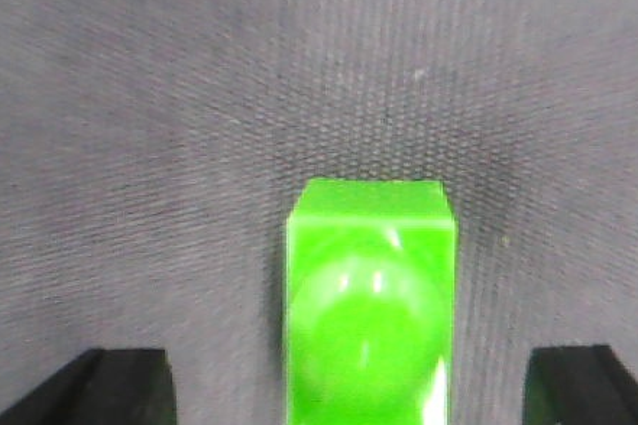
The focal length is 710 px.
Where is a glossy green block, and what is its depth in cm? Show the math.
Location: (372, 245)
Opposite edges: (287, 373), (449, 376)
Apparent span = √((449 - 287)² + (376 - 373)²) = 162 px
True span ≈ 2.9 cm
Distance = focal length · true span / apparent span = 710 · 2.9 / 162 = 12.7 cm
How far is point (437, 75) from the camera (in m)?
0.15
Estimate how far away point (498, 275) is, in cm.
16.2
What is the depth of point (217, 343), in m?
0.17
